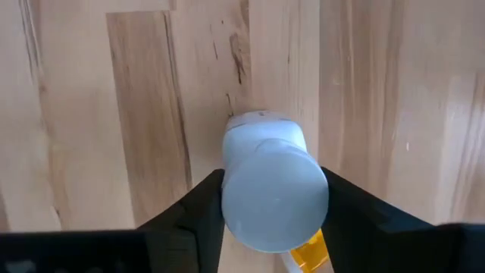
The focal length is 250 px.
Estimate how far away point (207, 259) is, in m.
0.076
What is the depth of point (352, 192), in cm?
8.0
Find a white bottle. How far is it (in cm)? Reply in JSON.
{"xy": [275, 186], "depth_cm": 8.1}
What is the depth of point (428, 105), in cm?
16.7
